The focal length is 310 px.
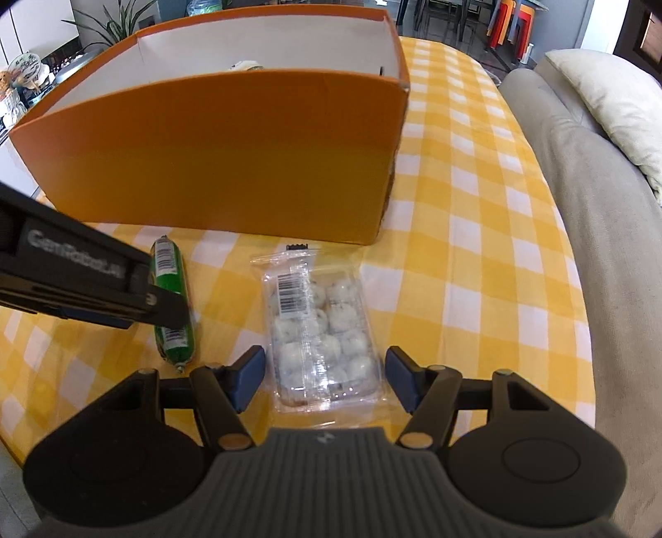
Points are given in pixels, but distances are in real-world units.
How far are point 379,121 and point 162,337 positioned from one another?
0.147m

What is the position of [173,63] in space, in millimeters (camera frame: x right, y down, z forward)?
(-182, -255, 267)

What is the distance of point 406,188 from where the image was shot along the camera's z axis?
0.750 ft

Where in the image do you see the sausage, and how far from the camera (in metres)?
(168, 265), 0.163 metres

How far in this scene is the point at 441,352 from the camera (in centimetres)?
16.3

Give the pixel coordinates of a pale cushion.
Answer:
(612, 87)

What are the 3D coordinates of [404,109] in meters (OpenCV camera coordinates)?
(0.033, -0.074, 0.117)

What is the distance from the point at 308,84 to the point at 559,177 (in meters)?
0.480

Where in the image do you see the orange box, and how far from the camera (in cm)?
(228, 157), 14.8 cm

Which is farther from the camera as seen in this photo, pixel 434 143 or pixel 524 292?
pixel 434 143

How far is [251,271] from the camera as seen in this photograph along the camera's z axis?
0.620 ft

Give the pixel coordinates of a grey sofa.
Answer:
(600, 186)

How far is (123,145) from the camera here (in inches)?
5.50

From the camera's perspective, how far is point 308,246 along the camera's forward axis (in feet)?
0.652

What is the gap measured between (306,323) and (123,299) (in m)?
0.097

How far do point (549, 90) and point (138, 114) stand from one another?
2.543 feet

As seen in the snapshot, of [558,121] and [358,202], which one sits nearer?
[358,202]

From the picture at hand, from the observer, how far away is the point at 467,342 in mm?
166

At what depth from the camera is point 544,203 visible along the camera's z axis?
0.234 metres

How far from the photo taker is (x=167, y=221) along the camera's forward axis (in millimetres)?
200

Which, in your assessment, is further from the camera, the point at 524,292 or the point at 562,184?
the point at 562,184
